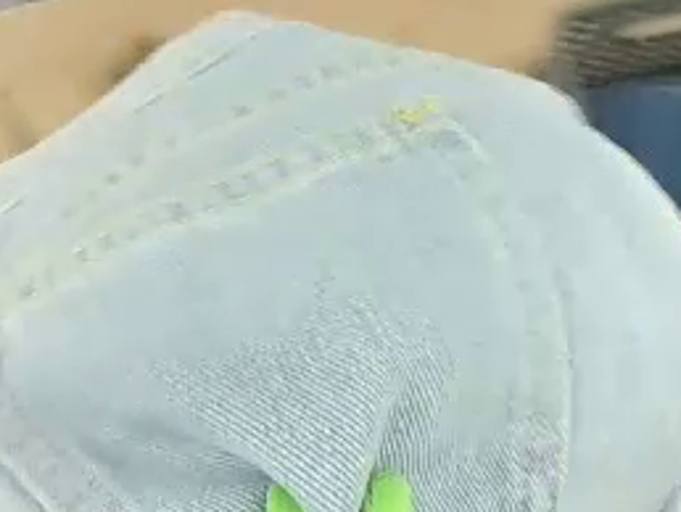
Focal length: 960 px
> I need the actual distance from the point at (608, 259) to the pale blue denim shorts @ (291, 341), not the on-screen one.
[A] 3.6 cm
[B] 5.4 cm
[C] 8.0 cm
B
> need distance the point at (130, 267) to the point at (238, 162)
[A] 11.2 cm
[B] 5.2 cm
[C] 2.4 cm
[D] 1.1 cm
C
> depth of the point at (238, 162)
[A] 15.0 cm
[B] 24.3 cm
A
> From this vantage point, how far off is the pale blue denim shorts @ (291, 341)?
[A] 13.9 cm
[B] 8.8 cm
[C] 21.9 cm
A
